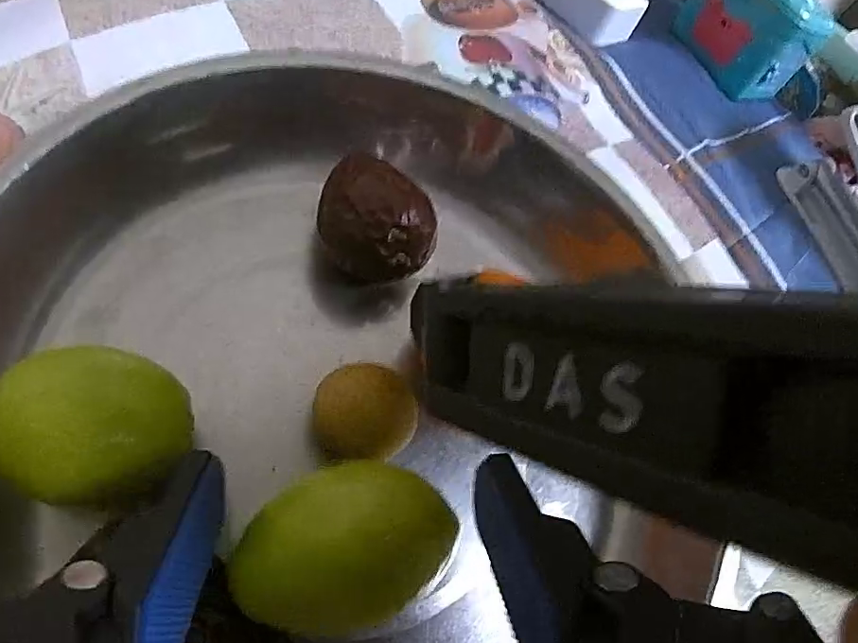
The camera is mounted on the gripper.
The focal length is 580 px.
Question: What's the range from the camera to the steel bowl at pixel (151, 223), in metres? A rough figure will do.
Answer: 0.17

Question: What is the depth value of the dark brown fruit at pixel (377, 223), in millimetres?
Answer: 159

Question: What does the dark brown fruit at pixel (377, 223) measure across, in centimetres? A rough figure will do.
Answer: 4

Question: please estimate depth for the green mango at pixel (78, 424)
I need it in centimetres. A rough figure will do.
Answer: 11

